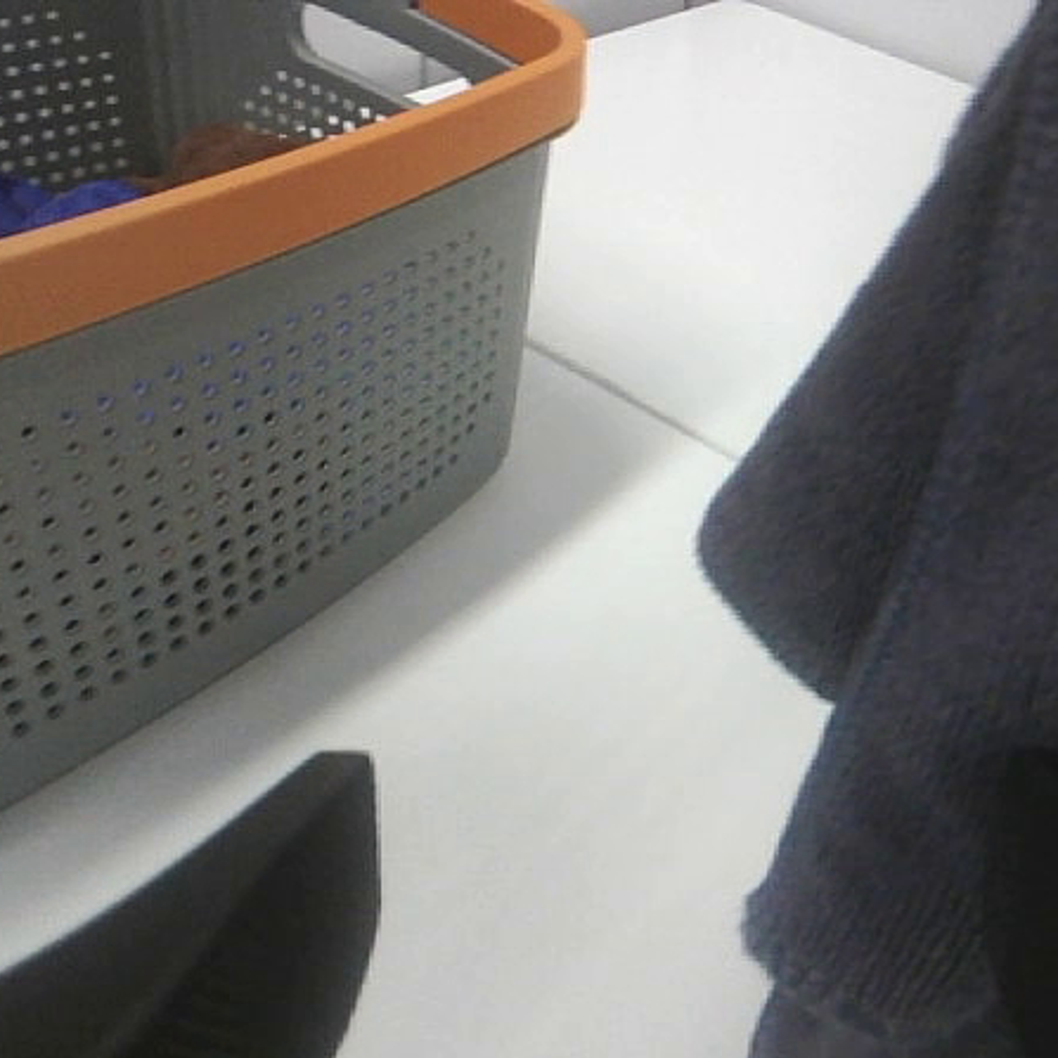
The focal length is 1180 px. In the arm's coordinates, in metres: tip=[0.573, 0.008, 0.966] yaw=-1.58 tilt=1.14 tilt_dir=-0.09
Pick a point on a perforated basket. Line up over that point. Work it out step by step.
Perforated basket: at (214, 391)
Going straight down, the gripper lands: below the image
Offset right in the image ≈ -0.111 m
Offset up in the image ≈ 0.213 m
Image right, in the arm's axes = (cos(yaw), sin(yaw)) = (cos(-1.58), sin(-1.58)) = (-0.009, -1.000)
Image up, in the arm's axes = (-sin(yaw), cos(yaw)) = (1.000, -0.009)
Move = offset right × image right + offset up × image up = -0.111 × (-0.009, -1.000) + 0.213 × (1.000, -0.009) = (0.214, 0.109) m
Goal = tip + move = (0.573, 0.008) + (0.214, 0.109) = (0.787, 0.117) m
Distance to move = √(0.214² + 0.109²) = 0.240 m
Already lined up (within 0.02 m)? 0.240 ≥ 0.02, so no
